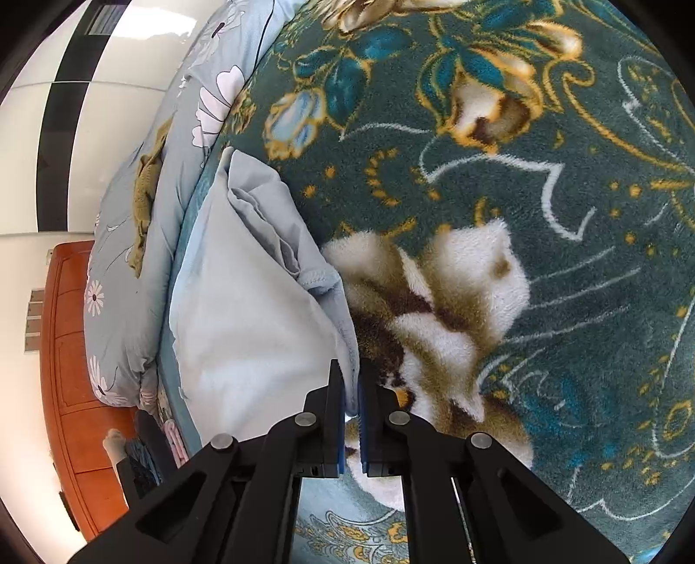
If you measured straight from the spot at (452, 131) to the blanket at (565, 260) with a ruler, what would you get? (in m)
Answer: 0.072
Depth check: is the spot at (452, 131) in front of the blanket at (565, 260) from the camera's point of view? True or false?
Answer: false
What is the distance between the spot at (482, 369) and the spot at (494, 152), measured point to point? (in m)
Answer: 0.089
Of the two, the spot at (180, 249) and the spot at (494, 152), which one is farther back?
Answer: spot at (180, 249)
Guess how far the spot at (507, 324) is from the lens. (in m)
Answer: 0.089
